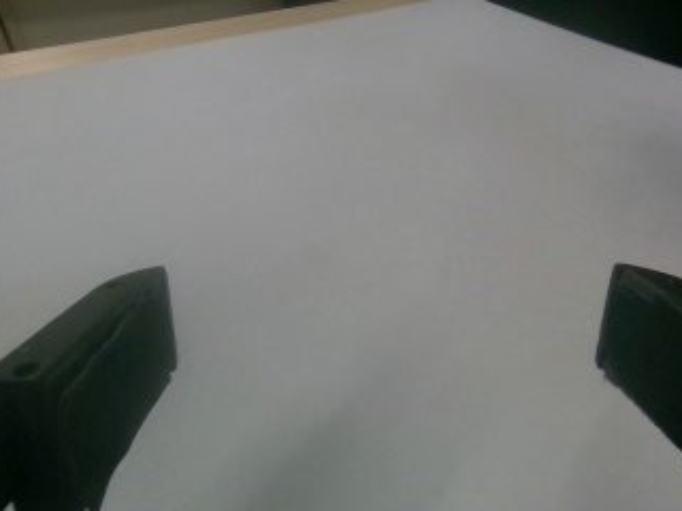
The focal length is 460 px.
| camera depth of point x=256, y=429 (centimeters) | 16 |
| farther target (point x=589, y=143, point x=322, y=24) | point x=322, y=24 |
| nearer item, point x=448, y=422 vs point x=610, y=84 | point x=448, y=422 |
| lens-to-point x=610, y=267 distance (centimeters) | 24 |
| point x=322, y=24 to point x=105, y=145 dist (centimeters) | 27 |
| point x=105, y=145 depth from viewpoint (centimeters) | 27 |
